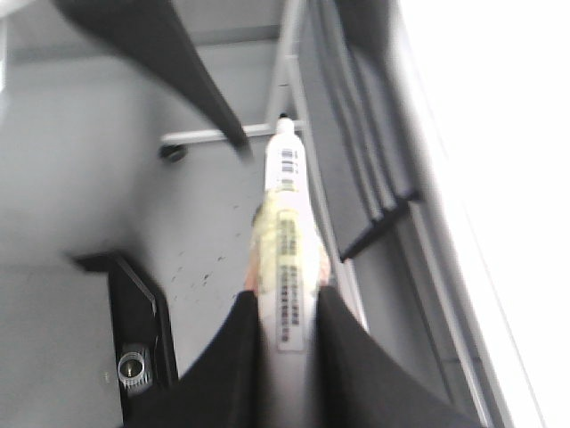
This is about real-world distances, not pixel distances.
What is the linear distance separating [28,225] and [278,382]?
1.17 metres

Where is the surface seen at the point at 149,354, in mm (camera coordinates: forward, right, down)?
(885, -281, 302)

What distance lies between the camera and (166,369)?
91.2 centimetres

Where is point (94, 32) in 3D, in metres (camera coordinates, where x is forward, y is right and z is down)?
(0.165, -0.073, -0.064)

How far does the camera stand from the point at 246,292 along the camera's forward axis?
112mm

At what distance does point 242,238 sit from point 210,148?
273 millimetres

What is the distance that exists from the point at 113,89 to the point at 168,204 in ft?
1.26

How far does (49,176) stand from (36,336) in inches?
23.35

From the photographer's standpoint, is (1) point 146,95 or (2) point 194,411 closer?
(2) point 194,411

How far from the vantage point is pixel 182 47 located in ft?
0.53

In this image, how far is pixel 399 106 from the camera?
0.36 m

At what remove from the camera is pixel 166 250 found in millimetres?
1091

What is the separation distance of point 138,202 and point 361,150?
768 mm

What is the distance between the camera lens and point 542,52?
0.937 ft

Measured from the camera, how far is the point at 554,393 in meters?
0.25

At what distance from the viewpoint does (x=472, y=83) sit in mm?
318

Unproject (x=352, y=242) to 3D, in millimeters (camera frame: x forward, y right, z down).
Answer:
(618, 90, 53)

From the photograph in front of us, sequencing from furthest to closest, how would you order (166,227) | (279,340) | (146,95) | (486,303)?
(146,95)
(166,227)
(486,303)
(279,340)

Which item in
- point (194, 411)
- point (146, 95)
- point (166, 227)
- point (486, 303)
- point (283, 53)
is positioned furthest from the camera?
point (146, 95)

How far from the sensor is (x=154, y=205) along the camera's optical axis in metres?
1.13

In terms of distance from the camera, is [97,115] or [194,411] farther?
[97,115]

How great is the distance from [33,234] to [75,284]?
363 mm

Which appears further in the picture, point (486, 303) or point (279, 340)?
point (486, 303)
